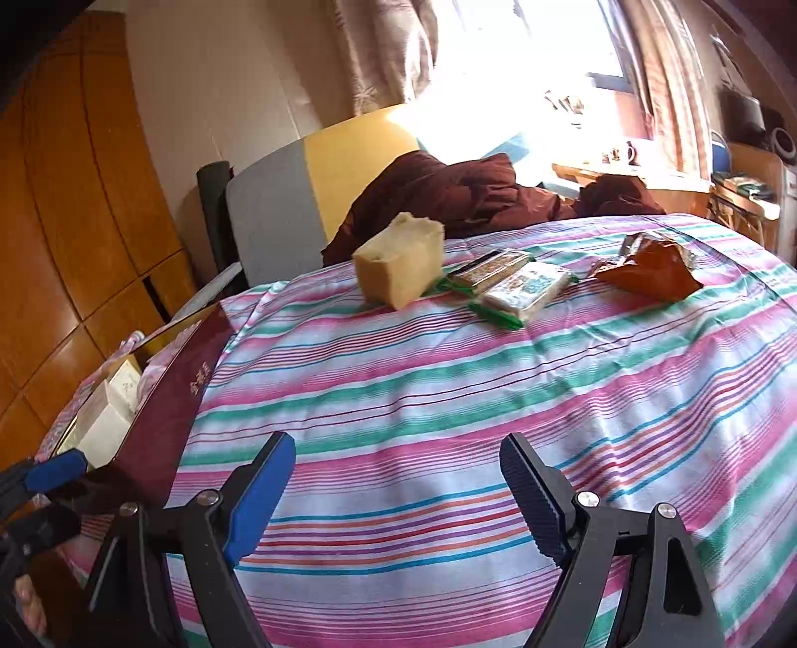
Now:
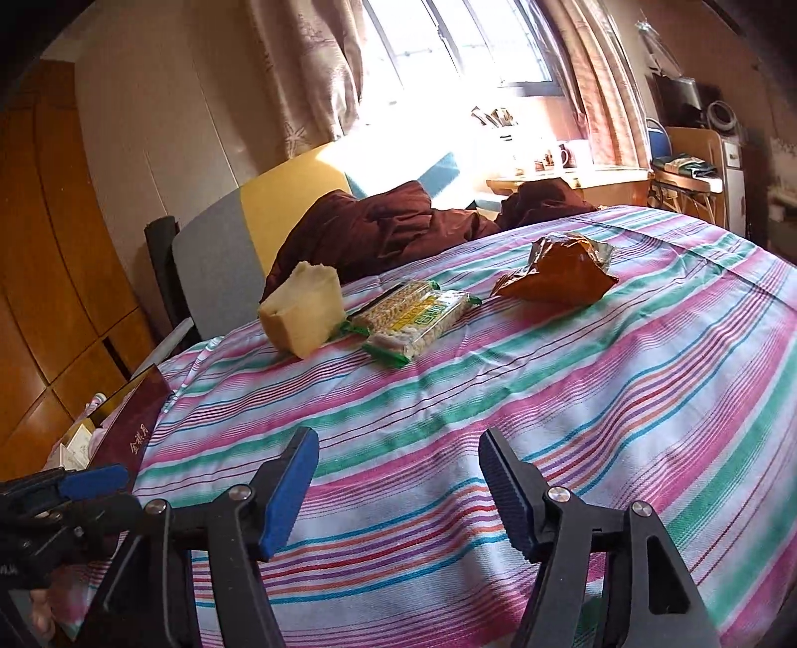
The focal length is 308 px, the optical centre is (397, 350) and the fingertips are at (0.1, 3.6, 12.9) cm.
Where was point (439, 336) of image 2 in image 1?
[544, 306]
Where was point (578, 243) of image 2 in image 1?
[673, 245]
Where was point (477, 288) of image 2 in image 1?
[571, 268]
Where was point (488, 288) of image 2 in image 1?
[582, 270]
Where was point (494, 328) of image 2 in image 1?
[593, 308]
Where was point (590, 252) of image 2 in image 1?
[682, 256]
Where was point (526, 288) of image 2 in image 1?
[621, 276]
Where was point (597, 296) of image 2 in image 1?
[682, 297]
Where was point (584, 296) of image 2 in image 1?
[671, 294]
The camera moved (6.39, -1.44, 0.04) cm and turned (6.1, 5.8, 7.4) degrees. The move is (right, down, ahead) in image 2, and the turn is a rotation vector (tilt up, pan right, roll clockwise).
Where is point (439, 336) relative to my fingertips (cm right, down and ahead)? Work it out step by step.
In image 1: (544, 306)
Lens distortion: too large to triangulate
Depth by eye ≈ 26.4 cm
Right of the camera = (x - centre x) · depth / focal length = (439 - 397) · 26.4 / 308 = 3.6 cm
Down from the camera = (y - centre y) · depth / focal length = (336 - 350) · 26.4 / 308 = -1.2 cm
Offset = (right, down, depth) - fingertips = (3.6, -1.2, 26.4) - (0.1, 3.6, 12.9) = (3.5, -4.8, 13.5) cm
If I closed now, would that point be between the fingertips? no
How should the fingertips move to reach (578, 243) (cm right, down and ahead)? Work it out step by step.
In image 1: (673, 245)
Lens distortion: too large to triangulate
Depth by eye ≈ 20.6 cm
Right of the camera ≈ 14.6 cm
Down from the camera ≈ -8.6 cm
Offset = (right, down, depth) - fingertips = (14.6, -8.6, 20.6) - (0.1, 3.6, 12.9) = (14.5, -12.2, 7.7) cm
If I closed now, would that point be between the fingertips? no
